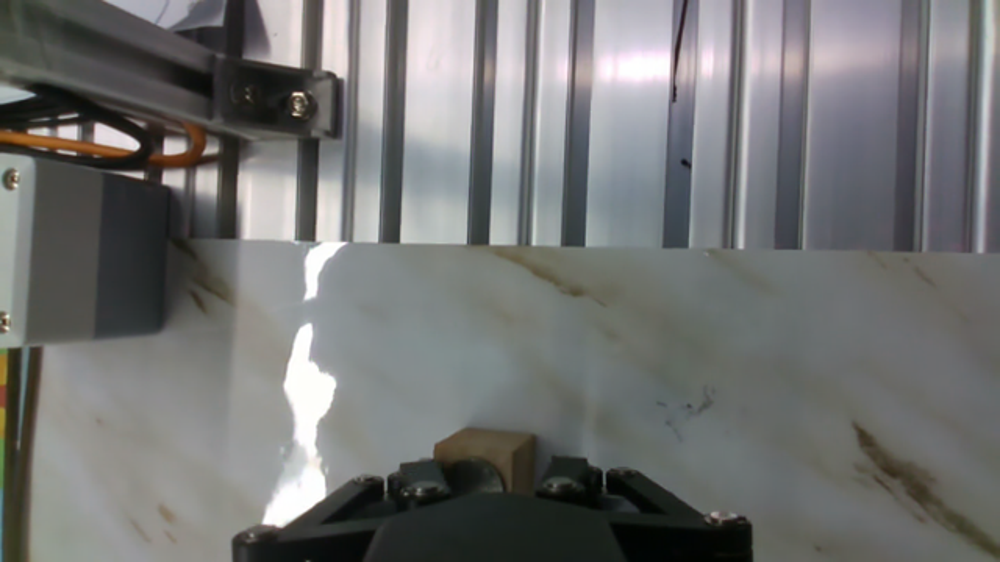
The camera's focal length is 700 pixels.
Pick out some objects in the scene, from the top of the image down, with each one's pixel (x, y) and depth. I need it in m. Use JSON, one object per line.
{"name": "metal bracket", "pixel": [97, 50], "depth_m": 0.228}
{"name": "gray junction box", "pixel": [83, 248], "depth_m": 0.282}
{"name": "wooden block", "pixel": [511, 453], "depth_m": 0.258}

